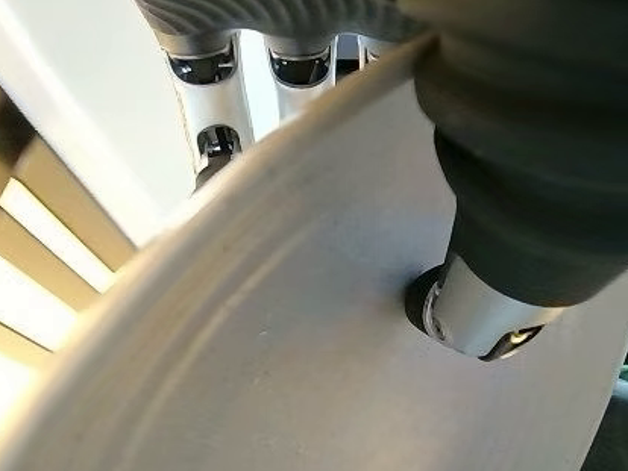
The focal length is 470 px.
**Work out how far the point at (114,391) is from the camera's viewpoint. Answer in a sentence.**
The depth is 7.5 centimeters.

**Which of the point at (332,179) and the point at (422,403) is at the greater distance from the camera? Answer in a sentence.**
That would be the point at (422,403).

**Compute the depth of the point at (246,449) in camera coordinates. Tell me briefly.**
Roughly 10.7 centimeters from the viewpoint.

**If I'm looking through this camera, how far away is the point at (499,296)? Answer in a sentence.**
The depth is 8.8 centimeters.

**How far is the point at (458,259) from where the picture was taken? Tell me briefly.**
Looks like 9.8 centimeters.

